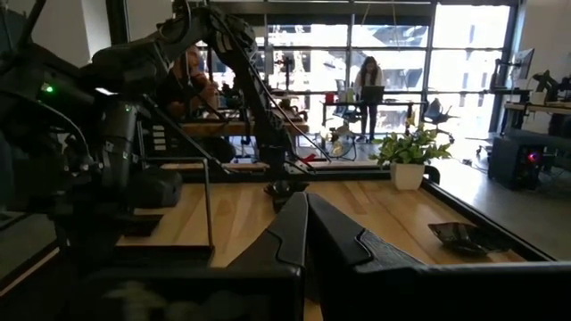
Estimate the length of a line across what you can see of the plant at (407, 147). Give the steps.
Actual size ≈ 15.6 cm
Opposite edges: (379, 148), (448, 146)
Size in pixels = √((448 − 379)² + (148 − 146)²) = 69 px
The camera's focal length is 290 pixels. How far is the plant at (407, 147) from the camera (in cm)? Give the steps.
Depth = focal length × actual size / size in pixels = 290 × 15.6 / 69 = 65.6 cm
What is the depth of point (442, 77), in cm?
435.3
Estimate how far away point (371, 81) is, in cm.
430.0
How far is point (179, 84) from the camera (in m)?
1.81
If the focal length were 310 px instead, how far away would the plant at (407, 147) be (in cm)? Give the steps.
Depth = focal length × actual size / size in pixels = 310 × 15.6 / 69 = 70.1 cm
